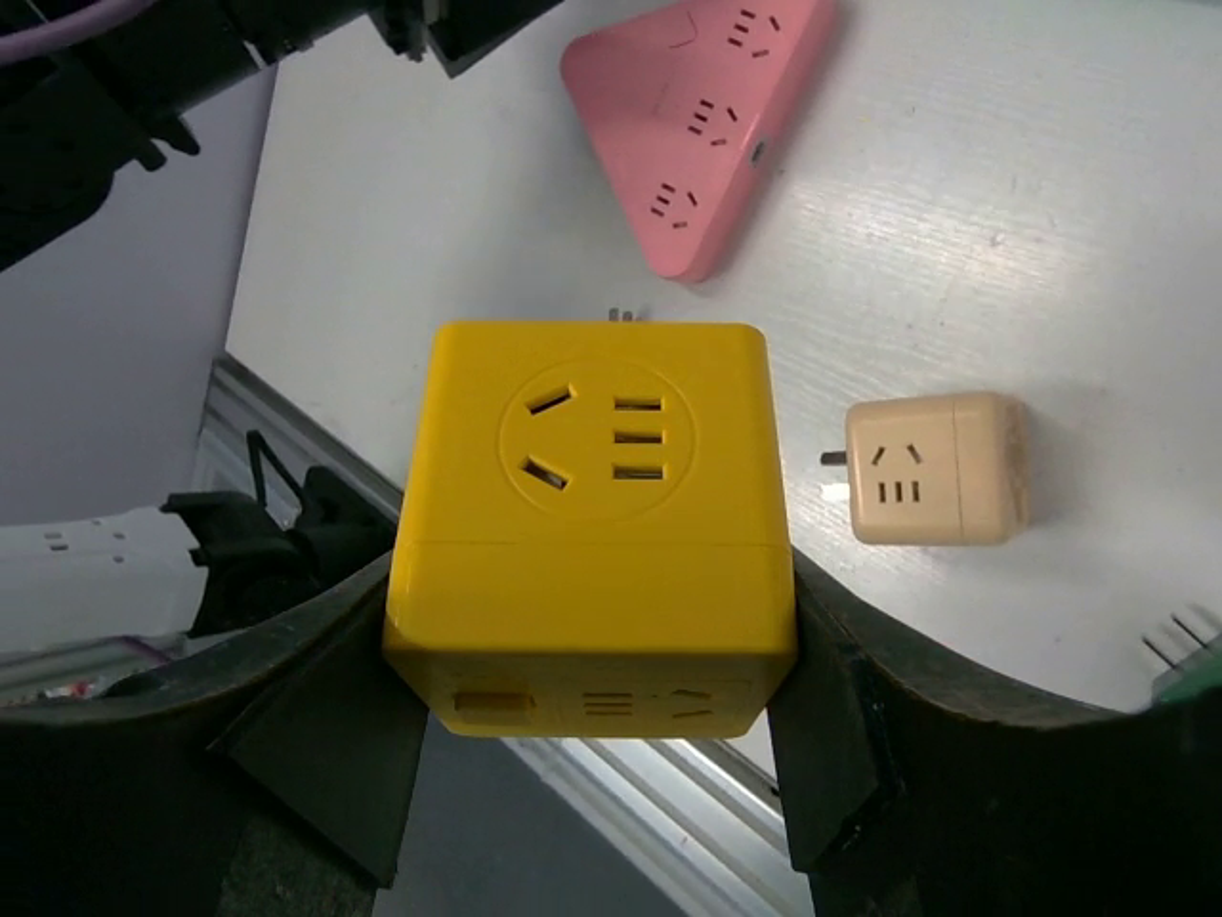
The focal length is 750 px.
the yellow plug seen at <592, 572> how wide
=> 2.2 inches.
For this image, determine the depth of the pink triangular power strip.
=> 14.1 inches.
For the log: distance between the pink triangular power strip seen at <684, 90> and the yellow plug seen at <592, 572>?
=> 12.6 inches.
